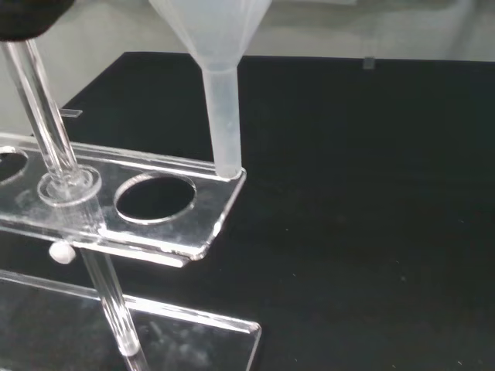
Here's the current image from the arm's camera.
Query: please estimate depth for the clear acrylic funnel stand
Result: 0.27 m.
